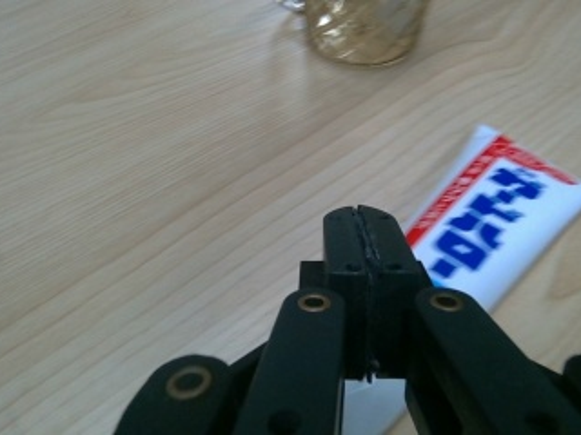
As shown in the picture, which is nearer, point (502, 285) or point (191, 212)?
point (502, 285)

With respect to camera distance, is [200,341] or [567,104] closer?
[200,341]

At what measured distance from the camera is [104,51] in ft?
0.802

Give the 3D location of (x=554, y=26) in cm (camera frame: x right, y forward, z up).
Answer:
(16.0, 22.8, 11.6)

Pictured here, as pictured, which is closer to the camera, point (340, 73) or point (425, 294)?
point (425, 294)

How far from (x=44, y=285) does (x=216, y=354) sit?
0.277ft

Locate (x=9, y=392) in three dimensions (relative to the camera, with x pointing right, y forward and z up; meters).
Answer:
(-0.109, 0.158, -0.068)

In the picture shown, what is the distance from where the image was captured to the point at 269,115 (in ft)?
0.696

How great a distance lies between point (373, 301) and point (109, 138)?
0.609 ft

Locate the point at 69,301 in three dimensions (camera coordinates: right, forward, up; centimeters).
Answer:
(-9.4, 17.3, -3.6)

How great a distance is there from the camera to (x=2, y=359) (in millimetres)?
164

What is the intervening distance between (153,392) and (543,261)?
0.169m

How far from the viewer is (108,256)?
7.15 inches

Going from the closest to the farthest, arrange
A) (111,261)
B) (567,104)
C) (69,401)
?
(69,401), (111,261), (567,104)

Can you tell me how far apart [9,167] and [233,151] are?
11.5cm

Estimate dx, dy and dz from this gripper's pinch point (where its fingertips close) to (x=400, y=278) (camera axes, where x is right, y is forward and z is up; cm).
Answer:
(0.4, -3.7, -0.5)

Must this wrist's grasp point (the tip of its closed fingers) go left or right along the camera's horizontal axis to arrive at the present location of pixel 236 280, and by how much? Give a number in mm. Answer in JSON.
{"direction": "left", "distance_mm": 40}

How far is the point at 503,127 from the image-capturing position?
0.646 ft

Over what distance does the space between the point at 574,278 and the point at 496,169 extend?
59 millimetres

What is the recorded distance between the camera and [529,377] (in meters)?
0.052

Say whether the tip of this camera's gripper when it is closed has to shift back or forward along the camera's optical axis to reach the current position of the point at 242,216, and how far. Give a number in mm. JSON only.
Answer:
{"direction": "forward", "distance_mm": 74}

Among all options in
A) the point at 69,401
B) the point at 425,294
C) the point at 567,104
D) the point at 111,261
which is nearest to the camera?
the point at 425,294

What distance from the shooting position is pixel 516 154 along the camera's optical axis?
7.39 inches

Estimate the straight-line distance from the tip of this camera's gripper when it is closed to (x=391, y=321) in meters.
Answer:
0.039

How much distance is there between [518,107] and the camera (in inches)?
7.96

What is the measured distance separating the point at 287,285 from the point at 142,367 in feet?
0.216

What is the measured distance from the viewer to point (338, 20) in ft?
0.684
